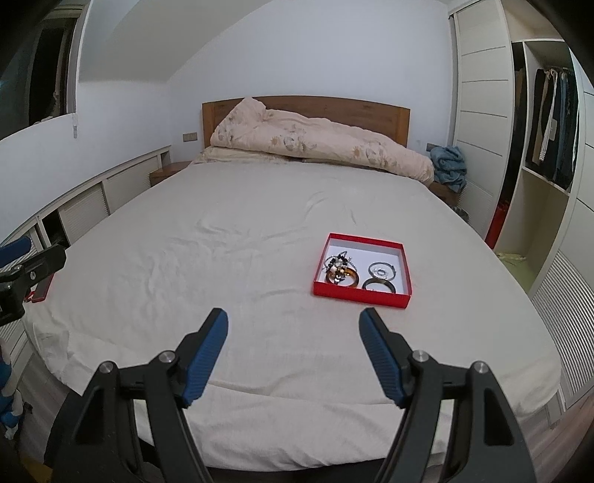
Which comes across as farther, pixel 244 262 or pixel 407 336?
pixel 244 262

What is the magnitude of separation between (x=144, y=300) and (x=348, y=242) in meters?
0.53

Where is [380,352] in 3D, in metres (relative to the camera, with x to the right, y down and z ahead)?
(0.037, 0.043, 0.084)

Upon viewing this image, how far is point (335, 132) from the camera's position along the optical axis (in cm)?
150.4

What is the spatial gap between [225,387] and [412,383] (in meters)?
0.31

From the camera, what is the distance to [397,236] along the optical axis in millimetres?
683

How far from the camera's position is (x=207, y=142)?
6.174ft

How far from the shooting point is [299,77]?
1521mm

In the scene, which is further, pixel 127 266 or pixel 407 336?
pixel 127 266

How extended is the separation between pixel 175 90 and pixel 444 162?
255.1 cm

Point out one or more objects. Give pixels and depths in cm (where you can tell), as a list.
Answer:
- shallow red tray [362,294]: 43.0 cm
- bed [223,260]: 55.8 cm
- rolled floral duvet [319,143]: 140.8 cm
- open wardrobe [549,141]
- amber bangle [341,274]
- silver bracelet [382,270]

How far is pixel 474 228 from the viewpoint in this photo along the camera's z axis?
4.452ft

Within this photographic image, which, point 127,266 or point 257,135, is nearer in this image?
point 127,266

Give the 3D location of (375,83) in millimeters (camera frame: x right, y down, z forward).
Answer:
(698, -1412, 1457)

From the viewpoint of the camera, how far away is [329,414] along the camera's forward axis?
254 millimetres

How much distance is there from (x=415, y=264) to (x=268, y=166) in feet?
3.73

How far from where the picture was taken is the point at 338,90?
60.89 inches

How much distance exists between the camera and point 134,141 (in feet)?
4.68
